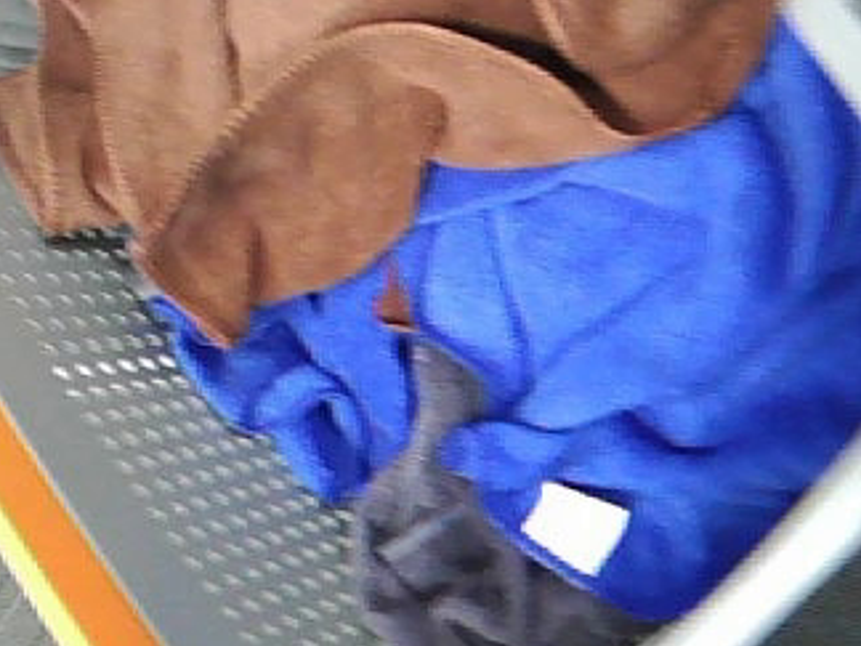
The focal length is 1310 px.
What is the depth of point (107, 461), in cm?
42.5
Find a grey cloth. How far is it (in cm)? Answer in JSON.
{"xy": [458, 586], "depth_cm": 43.6}
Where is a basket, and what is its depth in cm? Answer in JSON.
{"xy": [168, 599], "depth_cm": 39.6}
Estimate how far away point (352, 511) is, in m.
0.481
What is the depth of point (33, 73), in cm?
49.5
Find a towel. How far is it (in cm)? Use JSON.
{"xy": [328, 43], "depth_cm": 39.1}
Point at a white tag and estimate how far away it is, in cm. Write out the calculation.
Pixel: (577, 525)
Edges: (532, 505), (615, 546)
Span in the image = sqrt((615 - 532)^2 + (546 - 505)^2) = 93 px
Real span: about 2.9 cm
Depth = focal length * real span / span in the image = 1310 * 2.9 / 93 = 40.8 cm
